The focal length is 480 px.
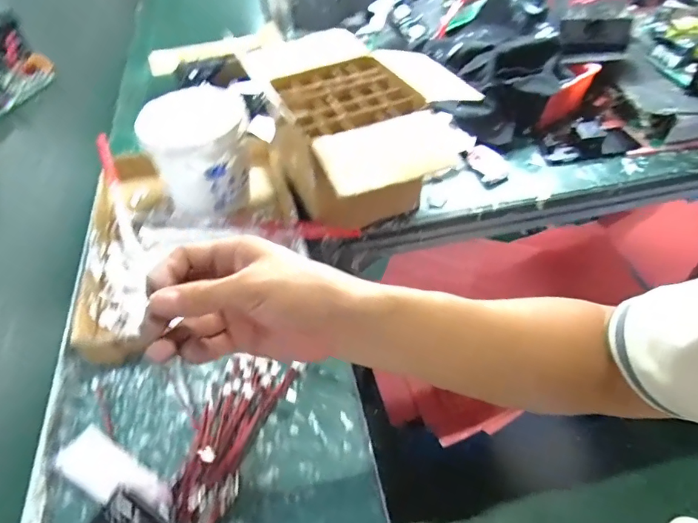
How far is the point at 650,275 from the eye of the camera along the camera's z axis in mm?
1298

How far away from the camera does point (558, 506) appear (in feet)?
3.21

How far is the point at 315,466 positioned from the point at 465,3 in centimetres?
72.7

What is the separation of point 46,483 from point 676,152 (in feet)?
2.68

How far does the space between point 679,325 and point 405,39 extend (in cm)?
64.6

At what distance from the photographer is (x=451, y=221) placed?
2.001 feet

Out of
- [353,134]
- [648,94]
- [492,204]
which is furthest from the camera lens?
[648,94]

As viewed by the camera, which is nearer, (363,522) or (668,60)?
(363,522)

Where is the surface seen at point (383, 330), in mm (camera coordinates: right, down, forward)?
(22, 45, 307)

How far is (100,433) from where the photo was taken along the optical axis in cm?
41.5

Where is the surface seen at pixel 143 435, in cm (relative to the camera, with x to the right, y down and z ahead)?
(-18.4, 15.6, 42.8)

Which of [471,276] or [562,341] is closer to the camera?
[562,341]

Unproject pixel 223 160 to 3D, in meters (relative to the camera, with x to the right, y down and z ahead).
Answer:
(-0.147, -0.118, 0.559)

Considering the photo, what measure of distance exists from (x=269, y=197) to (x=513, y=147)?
1.154 feet

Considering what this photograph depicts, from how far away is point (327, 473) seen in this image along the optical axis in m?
0.40

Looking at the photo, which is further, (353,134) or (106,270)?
(106,270)

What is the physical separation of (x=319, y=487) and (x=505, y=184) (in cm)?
43.8

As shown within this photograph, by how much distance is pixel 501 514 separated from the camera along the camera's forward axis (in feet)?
3.28

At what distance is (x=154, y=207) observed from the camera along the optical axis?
0.61 m

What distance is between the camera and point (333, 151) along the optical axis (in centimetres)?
46.8

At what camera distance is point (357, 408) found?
437mm

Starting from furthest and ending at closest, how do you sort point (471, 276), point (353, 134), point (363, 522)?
point (471, 276) > point (353, 134) > point (363, 522)

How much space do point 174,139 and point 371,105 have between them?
8.72 inches
